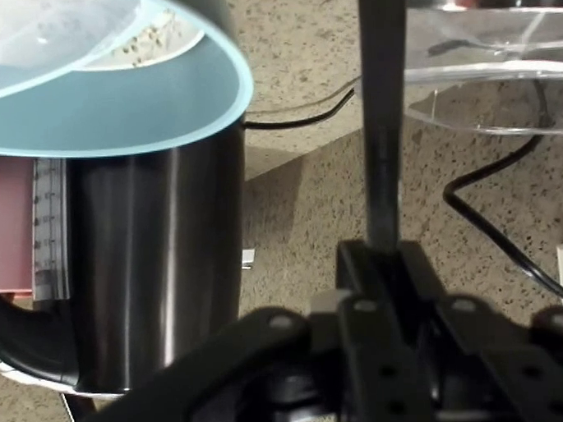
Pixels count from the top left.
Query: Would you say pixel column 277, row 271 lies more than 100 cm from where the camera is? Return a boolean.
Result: false
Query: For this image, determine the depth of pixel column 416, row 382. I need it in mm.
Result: roughly 96 mm
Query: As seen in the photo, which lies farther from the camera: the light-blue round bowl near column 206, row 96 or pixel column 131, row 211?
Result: pixel column 131, row 211
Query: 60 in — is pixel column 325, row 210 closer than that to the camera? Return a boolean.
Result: true
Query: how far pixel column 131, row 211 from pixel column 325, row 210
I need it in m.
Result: roughly 0.311 m
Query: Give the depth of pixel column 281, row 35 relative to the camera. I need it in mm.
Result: roughly 425 mm
